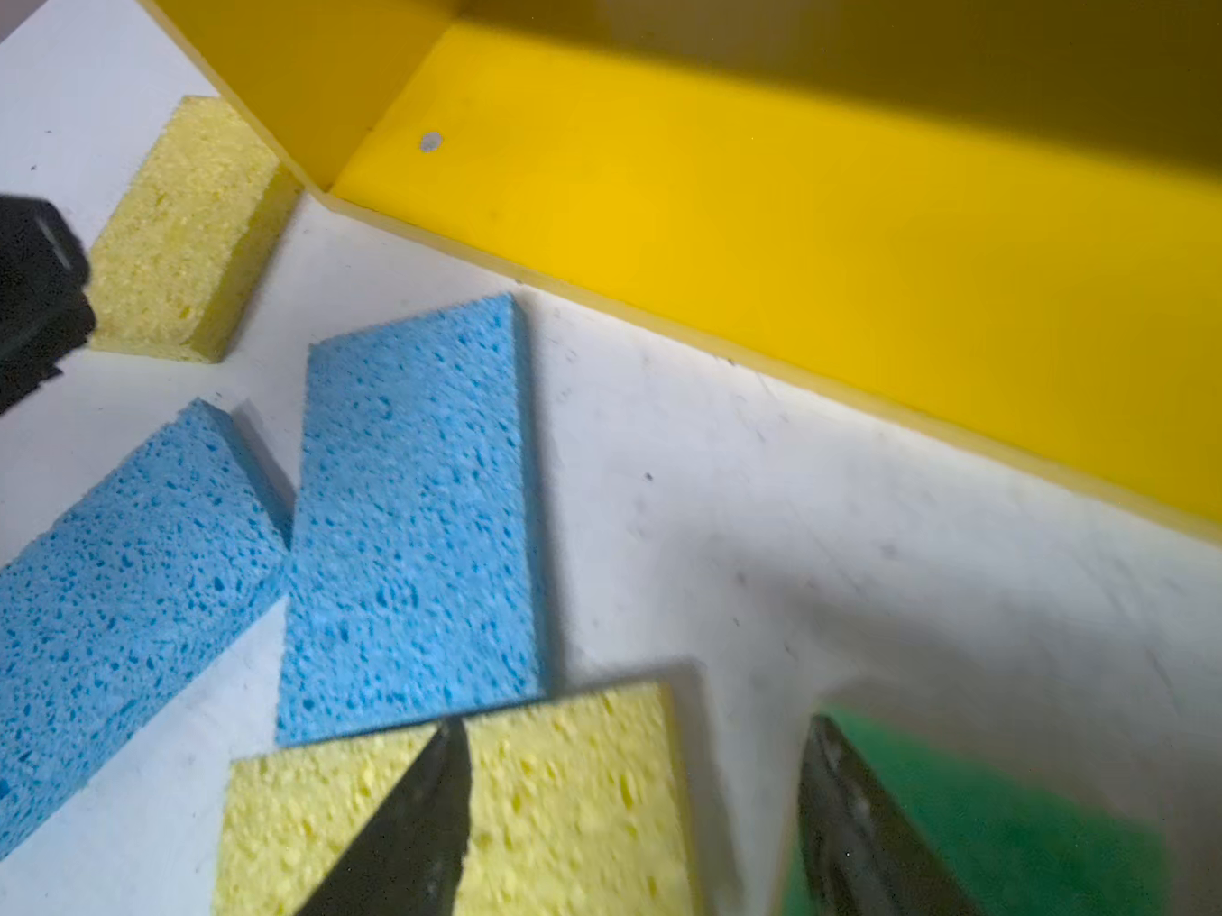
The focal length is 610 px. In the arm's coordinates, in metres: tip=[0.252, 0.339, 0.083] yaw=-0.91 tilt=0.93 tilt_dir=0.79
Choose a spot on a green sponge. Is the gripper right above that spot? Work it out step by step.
Green sponge: pixel (992, 832)
Going straight down, the gripper lands at: (677, 735)
Offset right in the image ≈ 0.066 m
Offset up in the image ≈ -0.017 m
Image right, in the arm's axes = (cos(yaw), sin(yaw)) = (cos(-0.91), sin(-0.91)) = (0.614, -0.790)
Image up, in the arm's axes = (-sin(yaw), cos(yaw)) = (0.790, 0.614)
Move = offset right × image right + offset up × image up = 0.066 × (0.614, -0.790) + (-0.017) × (0.790, 0.614) = (0.027, -0.063) m
Goal = tip + move = (0.252, 0.339) + (0.027, -0.063) = (0.279, 0.276) m
Distance to move = √(0.027² + (-0.063)²) = 0.069 m
Lined up (within 0.02 m)? 0.069 ≥ 0.02, so no
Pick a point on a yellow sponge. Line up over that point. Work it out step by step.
Yellow sponge: pixel (570, 802)
Going straight down, the gripper lands at: (677, 735)
Offset right in the image ≈ -0.026 m
Offset up in the image ≈ -0.013 m
Image right, in the arm's axes = (cos(yaw), sin(yaw)) = (cos(-0.91), sin(-0.91)) = (0.614, -0.790)
Image up, in the arm's axes = (-sin(yaw), cos(yaw)) = (0.790, 0.614)
Move = offset right × image right + offset up × image up = -0.026 × (0.614, -0.790) + (-0.013) × (0.790, 0.614) = (-0.026, 0.013) m
Goal = tip + move = (0.252, 0.339) + (-0.026, 0.013) = (0.226, 0.352) m
Distance to move = √((-0.026)² + 0.013²) = 0.029 m
Already lined up (within 0.02 m)? 0.029 ≥ 0.02, so no
